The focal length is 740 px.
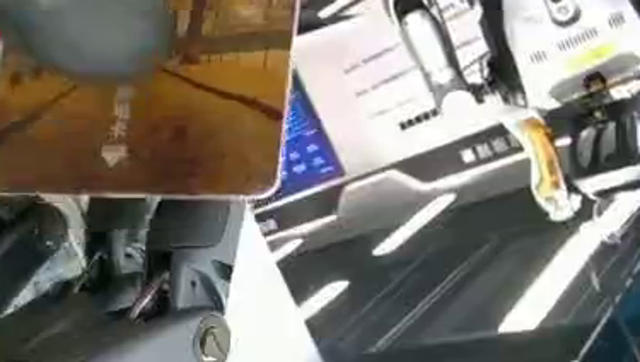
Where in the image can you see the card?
(210, 4)

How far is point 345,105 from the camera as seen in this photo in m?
6.70

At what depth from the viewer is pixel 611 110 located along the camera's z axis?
1.90m

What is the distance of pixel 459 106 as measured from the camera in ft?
6.36

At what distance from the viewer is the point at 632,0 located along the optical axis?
1.82 m

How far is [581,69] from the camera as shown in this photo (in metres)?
1.83
